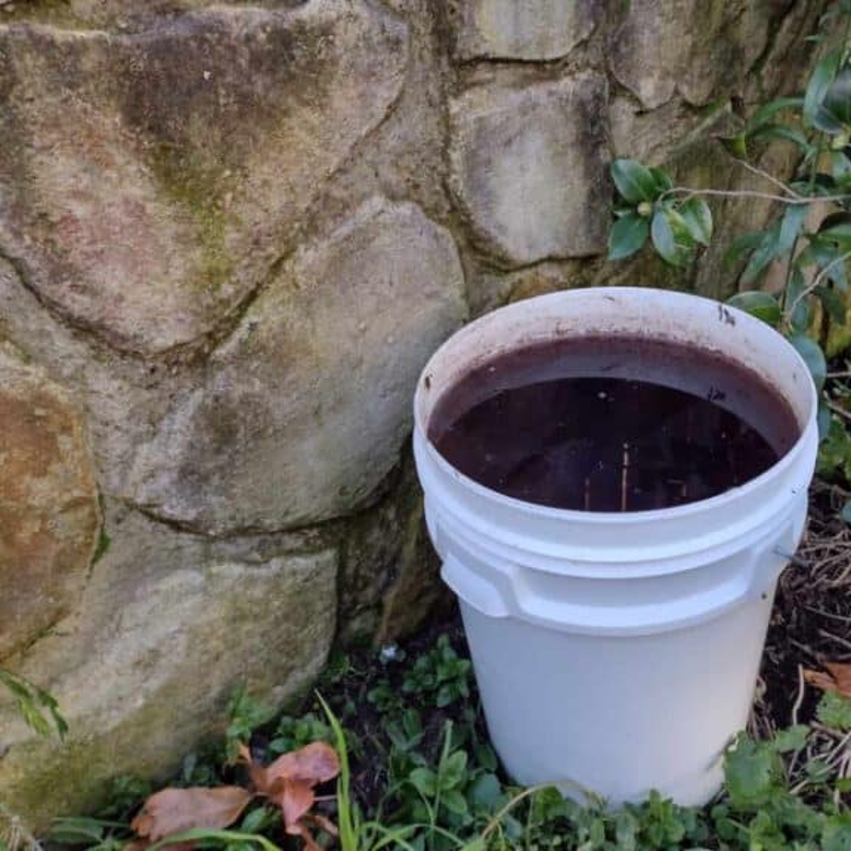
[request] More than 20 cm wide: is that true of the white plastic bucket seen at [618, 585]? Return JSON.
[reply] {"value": true}
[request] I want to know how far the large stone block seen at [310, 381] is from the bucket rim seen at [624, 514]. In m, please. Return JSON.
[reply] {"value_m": 0.326}
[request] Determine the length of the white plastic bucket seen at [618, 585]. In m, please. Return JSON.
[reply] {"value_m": 0.417}
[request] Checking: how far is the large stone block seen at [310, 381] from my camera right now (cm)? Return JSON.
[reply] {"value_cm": 129.8}
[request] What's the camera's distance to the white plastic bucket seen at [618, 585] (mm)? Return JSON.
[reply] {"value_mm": 1165}
